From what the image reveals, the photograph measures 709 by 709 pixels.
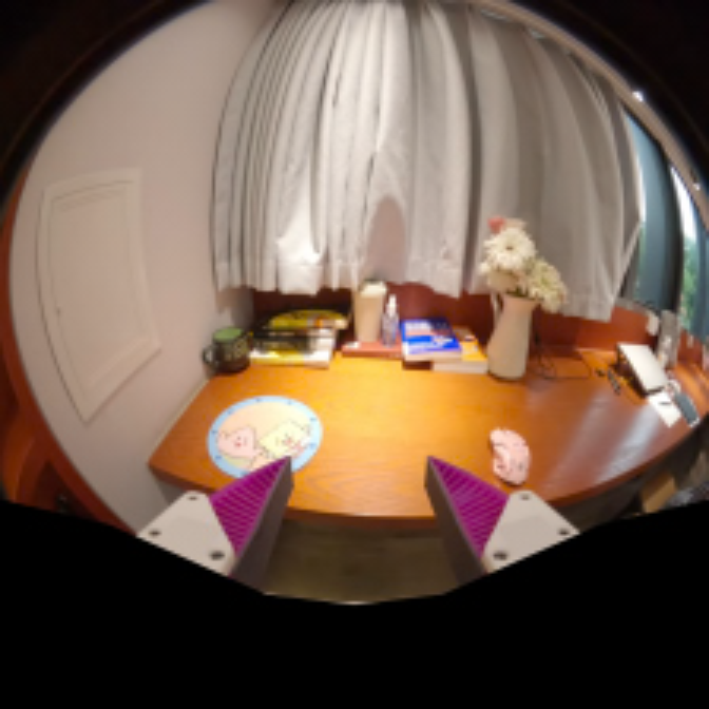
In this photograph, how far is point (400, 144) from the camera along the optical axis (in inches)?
19.38

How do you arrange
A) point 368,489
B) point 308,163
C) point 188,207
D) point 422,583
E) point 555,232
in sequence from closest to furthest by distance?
point 368,489 → point 188,207 → point 308,163 → point 555,232 → point 422,583

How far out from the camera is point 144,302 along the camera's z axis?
0.38 m

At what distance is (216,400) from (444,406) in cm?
49.7

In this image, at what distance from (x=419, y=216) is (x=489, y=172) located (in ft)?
0.78

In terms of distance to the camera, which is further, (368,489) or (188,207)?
(188,207)

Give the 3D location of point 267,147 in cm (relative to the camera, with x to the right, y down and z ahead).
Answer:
(-19.8, -46.6, 46.9)

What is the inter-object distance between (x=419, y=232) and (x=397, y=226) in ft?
0.36

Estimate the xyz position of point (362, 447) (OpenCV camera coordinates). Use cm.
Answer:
(1.3, 16.2, 45.8)

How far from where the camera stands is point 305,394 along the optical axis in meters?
0.59

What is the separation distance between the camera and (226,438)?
461 mm

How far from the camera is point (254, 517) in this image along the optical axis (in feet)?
0.30

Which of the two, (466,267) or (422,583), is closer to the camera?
(466,267)

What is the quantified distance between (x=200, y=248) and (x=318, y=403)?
1.460 feet

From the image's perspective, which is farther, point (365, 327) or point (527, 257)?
point (365, 327)

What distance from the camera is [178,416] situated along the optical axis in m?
0.50

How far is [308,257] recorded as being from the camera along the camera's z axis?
1.846 ft

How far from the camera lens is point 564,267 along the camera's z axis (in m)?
0.58

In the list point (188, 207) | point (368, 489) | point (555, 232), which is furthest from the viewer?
point (555, 232)

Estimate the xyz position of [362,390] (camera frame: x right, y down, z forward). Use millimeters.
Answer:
(16, 82, 604)

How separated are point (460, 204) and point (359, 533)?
48.27 inches

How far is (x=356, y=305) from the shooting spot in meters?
0.71

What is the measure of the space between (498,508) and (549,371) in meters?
0.77
